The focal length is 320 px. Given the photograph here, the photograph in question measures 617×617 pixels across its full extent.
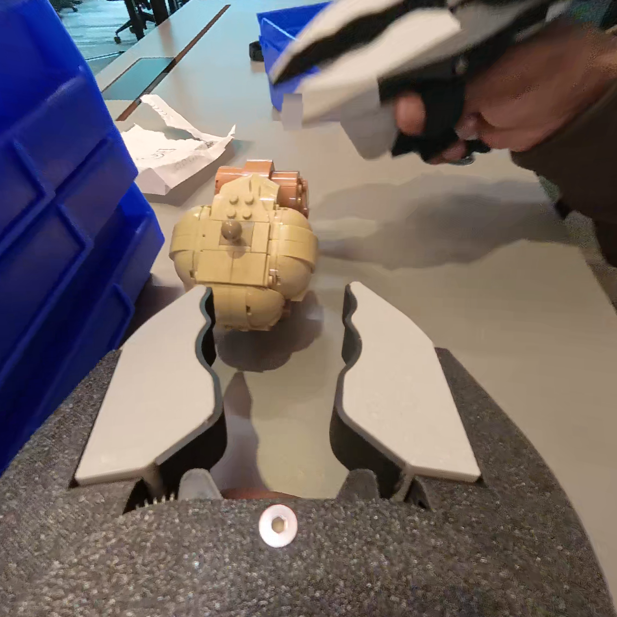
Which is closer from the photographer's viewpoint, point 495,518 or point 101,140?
point 495,518

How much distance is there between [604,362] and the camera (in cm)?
19.8

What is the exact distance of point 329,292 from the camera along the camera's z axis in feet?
0.745

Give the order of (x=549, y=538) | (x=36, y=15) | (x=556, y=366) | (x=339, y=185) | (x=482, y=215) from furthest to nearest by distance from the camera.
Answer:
(x=339, y=185) → (x=482, y=215) → (x=556, y=366) → (x=36, y=15) → (x=549, y=538)

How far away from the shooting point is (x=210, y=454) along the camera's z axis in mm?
71

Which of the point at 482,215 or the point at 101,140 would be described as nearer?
the point at 101,140

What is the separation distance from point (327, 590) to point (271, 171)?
19.3 centimetres

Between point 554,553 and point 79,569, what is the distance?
72 mm

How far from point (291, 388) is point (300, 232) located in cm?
8.9

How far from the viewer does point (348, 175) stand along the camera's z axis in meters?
0.315

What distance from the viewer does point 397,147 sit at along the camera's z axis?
0.208 metres

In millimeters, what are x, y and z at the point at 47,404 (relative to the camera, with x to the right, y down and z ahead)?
(-111, 40, 125)

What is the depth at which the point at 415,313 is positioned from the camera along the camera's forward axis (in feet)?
0.713

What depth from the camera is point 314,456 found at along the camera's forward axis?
16.3 cm

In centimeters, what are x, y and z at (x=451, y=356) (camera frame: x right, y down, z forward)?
(3.9, 1.3, 9.2)

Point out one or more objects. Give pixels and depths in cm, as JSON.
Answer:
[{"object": "grey table", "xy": [435, 320], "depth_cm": 21.4}]

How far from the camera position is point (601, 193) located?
0.741 feet

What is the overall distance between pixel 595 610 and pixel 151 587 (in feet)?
0.203
